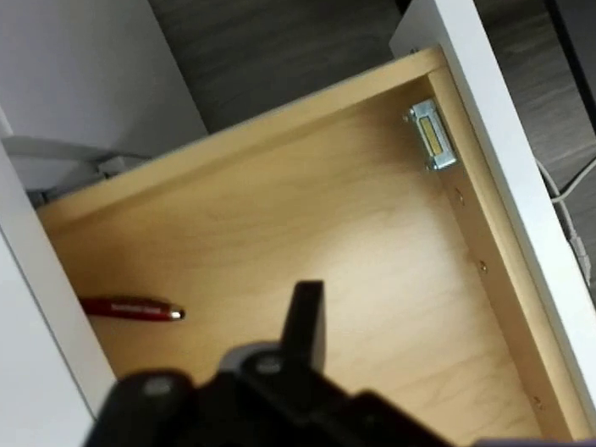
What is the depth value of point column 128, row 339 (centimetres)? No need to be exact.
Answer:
Around 43 centimeters.
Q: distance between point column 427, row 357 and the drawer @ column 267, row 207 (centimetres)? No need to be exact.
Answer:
15 centimeters
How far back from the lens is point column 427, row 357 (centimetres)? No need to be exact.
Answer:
Somewhere near 43 centimeters.
